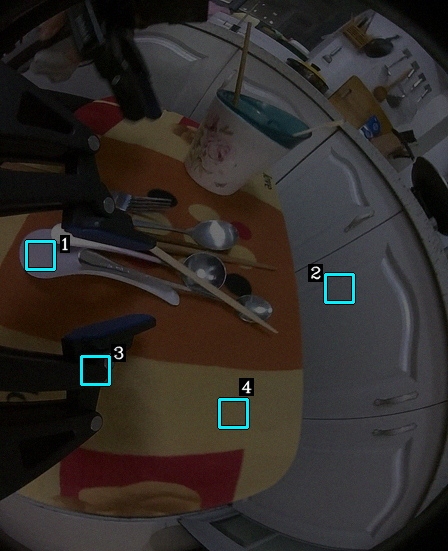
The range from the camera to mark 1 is 5.0 inches.
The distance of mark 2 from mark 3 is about 22.3 inches.
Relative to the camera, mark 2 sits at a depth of 18.6 inches.
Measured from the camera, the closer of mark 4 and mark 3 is mark 3.
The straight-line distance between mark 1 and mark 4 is 8.4 inches.
